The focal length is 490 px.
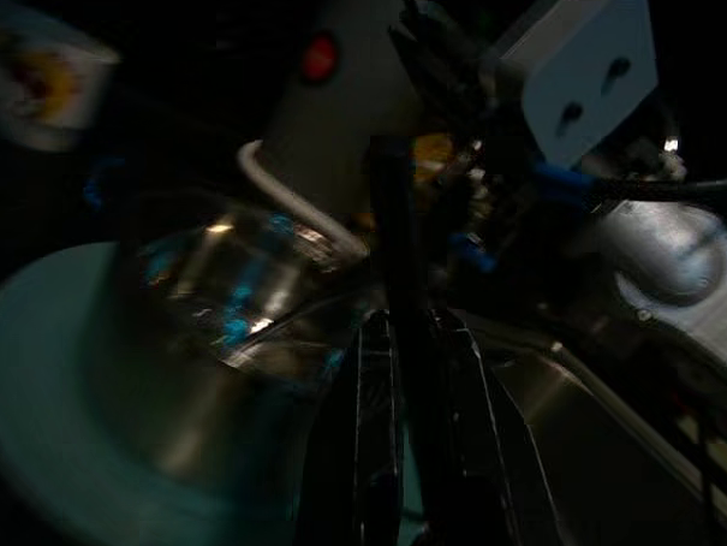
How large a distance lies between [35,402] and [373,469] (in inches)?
6.17

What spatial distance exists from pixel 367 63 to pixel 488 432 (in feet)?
1.257

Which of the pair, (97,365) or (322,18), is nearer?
(97,365)

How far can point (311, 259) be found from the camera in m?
0.264

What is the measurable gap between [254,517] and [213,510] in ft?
0.051

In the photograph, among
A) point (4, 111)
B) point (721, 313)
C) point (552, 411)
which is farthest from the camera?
point (552, 411)

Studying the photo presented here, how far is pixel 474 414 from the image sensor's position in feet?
0.239

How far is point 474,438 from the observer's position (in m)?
0.070

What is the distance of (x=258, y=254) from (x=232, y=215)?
0.024 meters

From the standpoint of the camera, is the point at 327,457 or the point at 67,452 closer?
the point at 327,457

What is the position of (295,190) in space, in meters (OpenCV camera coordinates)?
(-0.062, -0.076, 0.446)

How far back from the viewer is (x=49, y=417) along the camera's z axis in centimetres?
17.2

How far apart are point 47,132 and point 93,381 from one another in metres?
0.267

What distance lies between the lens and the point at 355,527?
2.48 inches

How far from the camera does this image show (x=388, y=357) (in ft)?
0.280

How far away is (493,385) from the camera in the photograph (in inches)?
3.07

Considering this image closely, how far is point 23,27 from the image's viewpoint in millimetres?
330

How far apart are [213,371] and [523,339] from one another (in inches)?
22.25

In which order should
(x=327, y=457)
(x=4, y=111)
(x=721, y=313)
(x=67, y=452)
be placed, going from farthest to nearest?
1. (x=4, y=111)
2. (x=721, y=313)
3. (x=67, y=452)
4. (x=327, y=457)

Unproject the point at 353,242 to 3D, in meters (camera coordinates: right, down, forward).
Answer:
(-0.008, -0.028, 0.435)

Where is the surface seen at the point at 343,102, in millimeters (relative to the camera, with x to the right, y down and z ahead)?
(-17, -145, 412)

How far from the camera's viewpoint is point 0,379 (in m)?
0.168

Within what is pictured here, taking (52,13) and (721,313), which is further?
(52,13)
